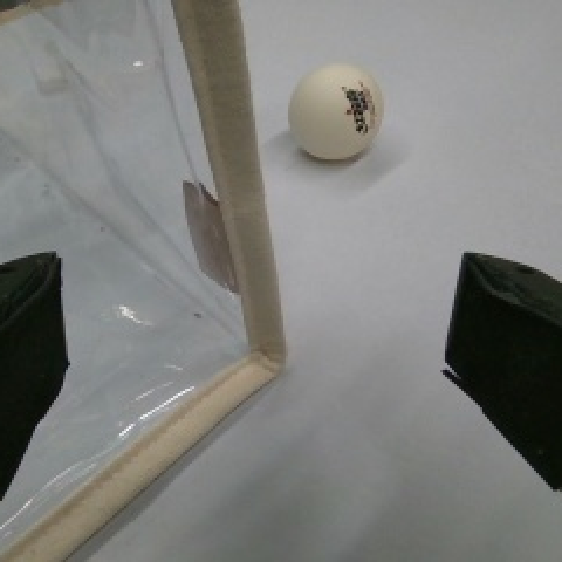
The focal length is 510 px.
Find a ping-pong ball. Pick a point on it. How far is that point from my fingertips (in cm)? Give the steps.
Where the fingertips would meet: pixel (268, 290), depth ≈ 11.2 cm
Ping-pong ball: pixel (338, 99), depth ≈ 20.3 cm
Ahead = object depth - fingertip depth = 20.3 - 11.2 = 9.1 cm
Right of the fingertips ≈ 3.6 cm
Down from the fingertips ≈ -7.5 cm
Distance = √(ahead² + right² + down²) = √(9.1² + 3.6² + (-7.5)²) = 12.3 cm
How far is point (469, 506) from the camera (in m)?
0.125
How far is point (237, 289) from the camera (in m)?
0.140
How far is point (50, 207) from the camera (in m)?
0.225
